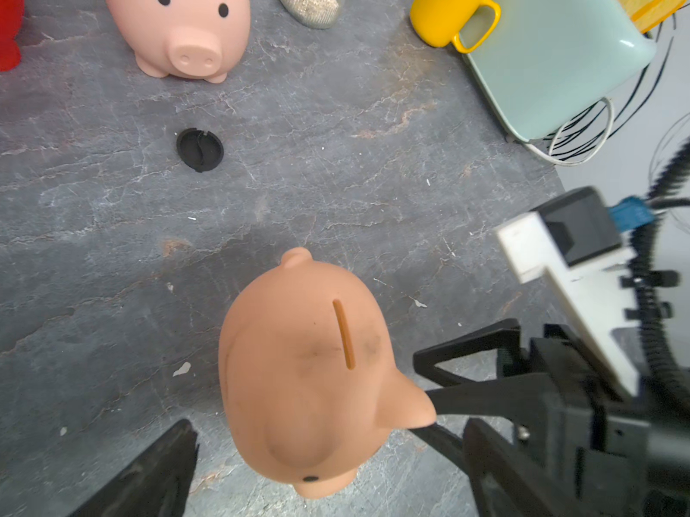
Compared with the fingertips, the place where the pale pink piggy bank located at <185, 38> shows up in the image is higher.
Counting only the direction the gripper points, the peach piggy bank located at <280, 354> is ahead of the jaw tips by 3.0cm.
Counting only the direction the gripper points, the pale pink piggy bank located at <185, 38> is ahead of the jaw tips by 17.9cm.
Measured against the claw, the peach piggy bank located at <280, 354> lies left.
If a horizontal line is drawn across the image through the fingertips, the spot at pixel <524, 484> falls below it.
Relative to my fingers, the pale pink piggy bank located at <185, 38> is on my left.
